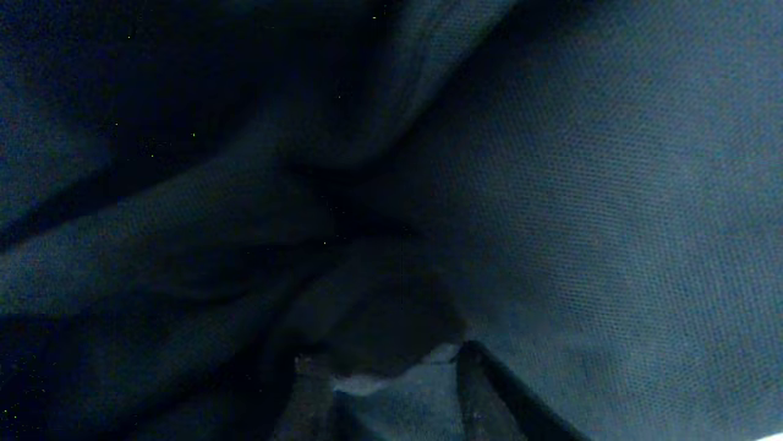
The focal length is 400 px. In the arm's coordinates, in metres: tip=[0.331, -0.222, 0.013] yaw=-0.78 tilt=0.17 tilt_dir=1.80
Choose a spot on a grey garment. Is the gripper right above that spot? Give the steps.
Grey garment: at (569, 157)
Going straight down, the gripper lands at: (391, 356)
Error right in the picture: about 0.035 m
Error up in the picture: about 0.050 m
Picture right, in the arm's axes = (cos(yaw), sin(yaw)) = (cos(-0.78), sin(-0.78)) = (0.711, -0.703)
Picture up, in the arm's axes = (-sin(yaw), cos(yaw)) = (0.703, 0.711)
Move = error right * picture right + error up * picture up = 0.035 * (0.711, -0.703) + 0.050 * (0.703, 0.711) = (0.060, 0.011) m
Goal = tip + move = (0.331, -0.222) + (0.060, 0.011) = (0.391, -0.211) m
Distance to move = sqrt(0.060^2 + 0.011^2) = 0.061 m
Lined up (within 0.02 m)? 0.061 >= 0.02, so no
